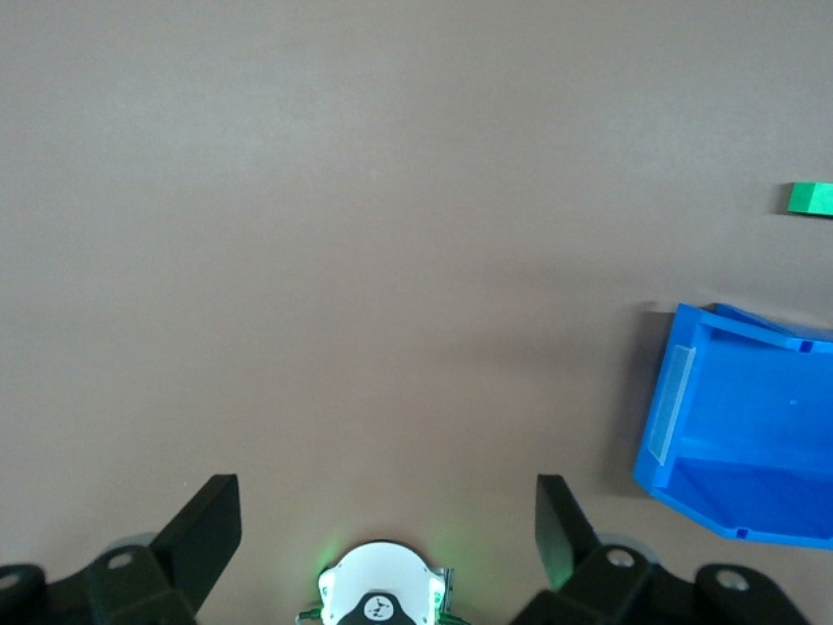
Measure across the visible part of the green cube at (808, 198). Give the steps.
True size ≈ 3.8 cm
Endpoints: (808, 182), (808, 215)
Apparent size = 215 - 182 = 33 px
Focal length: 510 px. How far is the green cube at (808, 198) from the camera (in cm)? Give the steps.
Depth = focal length * true size / apparent size = 510 * 3.8 / 33 = 58.7 cm
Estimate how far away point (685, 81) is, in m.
0.580
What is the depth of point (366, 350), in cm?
66.2
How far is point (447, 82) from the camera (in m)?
0.584
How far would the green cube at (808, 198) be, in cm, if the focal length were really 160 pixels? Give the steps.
Depth = focal length * true size / apparent size = 160 * 3.8 / 33 = 18.4 cm
